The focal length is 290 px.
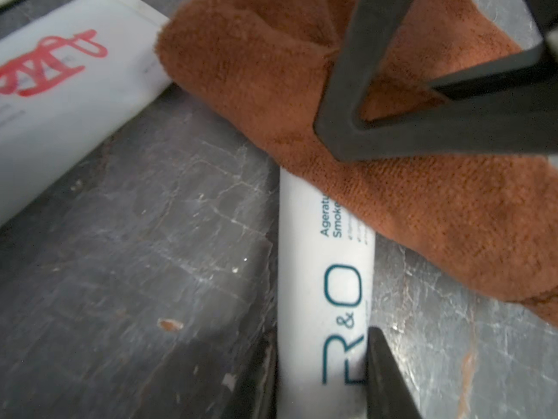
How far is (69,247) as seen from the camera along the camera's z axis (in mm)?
100

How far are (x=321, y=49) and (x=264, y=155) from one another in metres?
0.05

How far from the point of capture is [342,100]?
0.08 meters

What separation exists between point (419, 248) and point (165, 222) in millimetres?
87

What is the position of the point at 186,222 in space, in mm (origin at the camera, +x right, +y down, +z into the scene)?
(-31, 4, 108)

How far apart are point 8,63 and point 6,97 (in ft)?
0.04

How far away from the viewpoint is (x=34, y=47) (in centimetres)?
11.4

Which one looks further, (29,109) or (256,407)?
(29,109)

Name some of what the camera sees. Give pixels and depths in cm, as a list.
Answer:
- toothpaste tube (326, 278): 8.9 cm

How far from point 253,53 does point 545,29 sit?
0.226 feet

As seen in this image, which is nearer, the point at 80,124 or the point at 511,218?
the point at 511,218

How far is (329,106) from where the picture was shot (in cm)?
8.5

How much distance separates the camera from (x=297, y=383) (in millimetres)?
84

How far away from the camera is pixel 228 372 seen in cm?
9.8

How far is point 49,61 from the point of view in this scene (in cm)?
11.3

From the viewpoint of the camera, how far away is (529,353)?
4.63 inches

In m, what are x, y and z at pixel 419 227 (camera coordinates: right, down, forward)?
(0.045, 0.005, 0.087)
